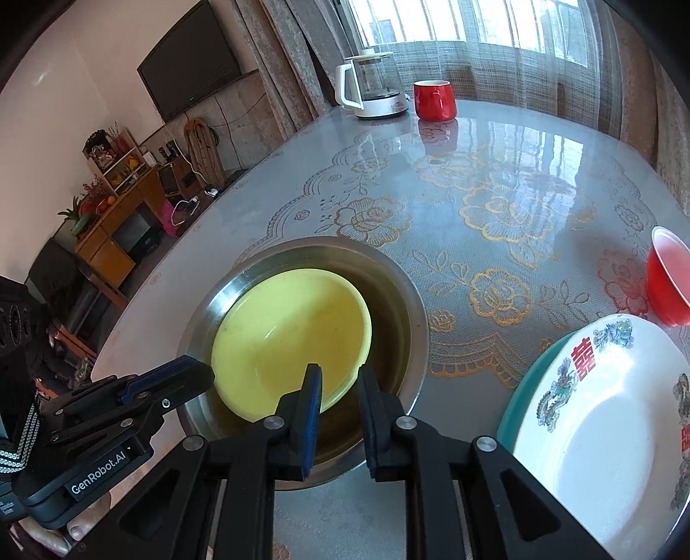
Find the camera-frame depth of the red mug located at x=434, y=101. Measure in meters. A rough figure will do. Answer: 0.39 meters
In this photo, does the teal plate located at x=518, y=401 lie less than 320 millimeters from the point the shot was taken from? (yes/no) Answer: Yes
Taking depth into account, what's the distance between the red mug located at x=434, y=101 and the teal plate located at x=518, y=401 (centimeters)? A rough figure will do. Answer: 53 centimeters
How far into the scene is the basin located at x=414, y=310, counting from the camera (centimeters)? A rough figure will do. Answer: 14 centimeters
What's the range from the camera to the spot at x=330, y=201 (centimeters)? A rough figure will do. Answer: 33 centimeters
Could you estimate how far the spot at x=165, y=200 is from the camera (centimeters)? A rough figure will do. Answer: 203 centimeters
